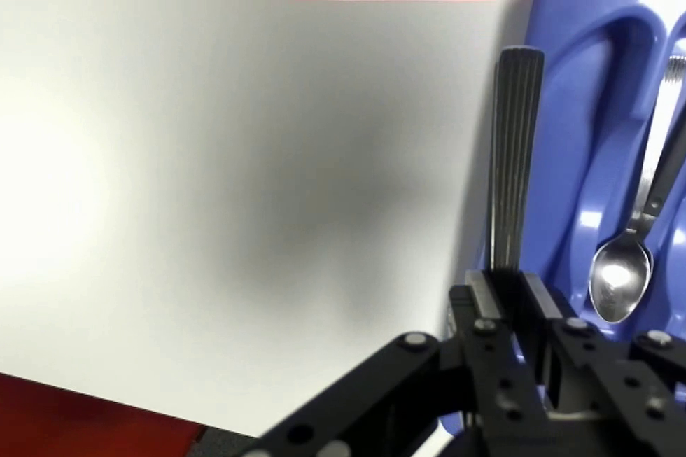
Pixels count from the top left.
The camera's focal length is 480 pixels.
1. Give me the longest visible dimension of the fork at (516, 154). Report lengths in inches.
2.8in.
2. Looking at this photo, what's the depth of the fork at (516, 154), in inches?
6.0in.
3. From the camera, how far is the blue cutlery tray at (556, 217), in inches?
14.1in.
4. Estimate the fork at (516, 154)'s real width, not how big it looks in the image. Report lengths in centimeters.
1.3cm.
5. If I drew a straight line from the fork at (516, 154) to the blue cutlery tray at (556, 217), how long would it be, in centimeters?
21.9cm.
